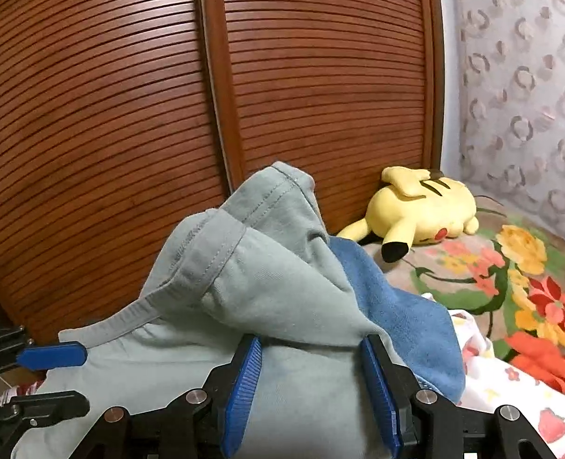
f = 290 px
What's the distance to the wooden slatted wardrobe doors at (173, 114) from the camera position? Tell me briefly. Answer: Depth: 56.8 cm.
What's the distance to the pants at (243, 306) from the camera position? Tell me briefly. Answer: Depth: 11.6 cm.
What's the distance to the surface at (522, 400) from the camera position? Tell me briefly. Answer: Depth: 27.0 cm.
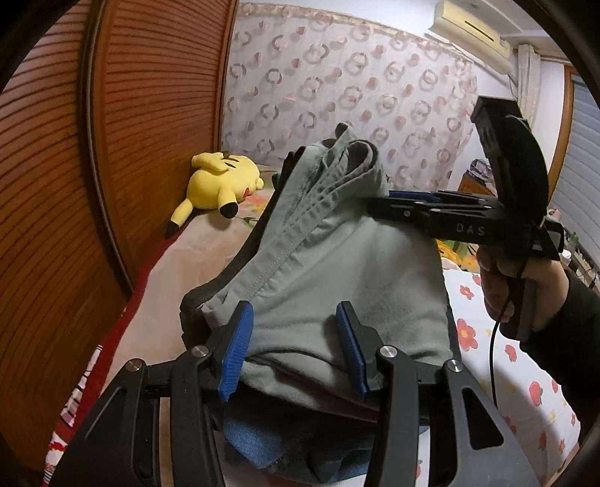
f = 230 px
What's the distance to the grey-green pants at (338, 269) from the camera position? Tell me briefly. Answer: Depth: 13.2 cm.
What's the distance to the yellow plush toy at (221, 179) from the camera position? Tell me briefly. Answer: Depth: 77.6 cm.
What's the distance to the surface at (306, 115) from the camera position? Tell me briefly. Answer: Depth: 164.0 cm.
